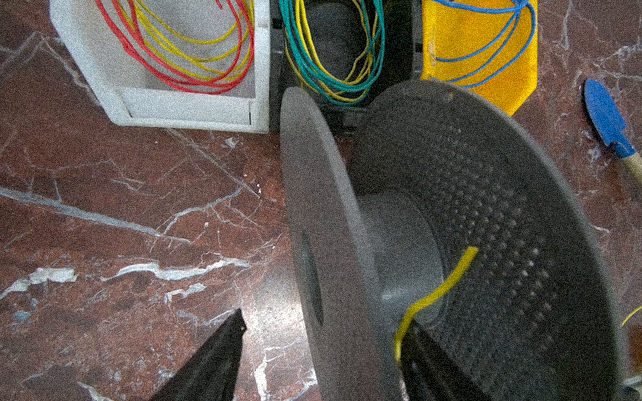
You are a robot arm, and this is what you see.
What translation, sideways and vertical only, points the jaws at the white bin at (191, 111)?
Left 10.1 cm, then up 6.6 cm.
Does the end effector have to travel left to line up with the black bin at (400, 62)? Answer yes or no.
No.
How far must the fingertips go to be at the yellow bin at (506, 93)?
27.6 cm.
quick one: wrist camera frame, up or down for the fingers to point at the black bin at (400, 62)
Up.
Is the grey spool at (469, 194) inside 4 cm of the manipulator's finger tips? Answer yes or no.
No.
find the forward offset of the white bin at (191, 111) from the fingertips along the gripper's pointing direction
13.1 cm.
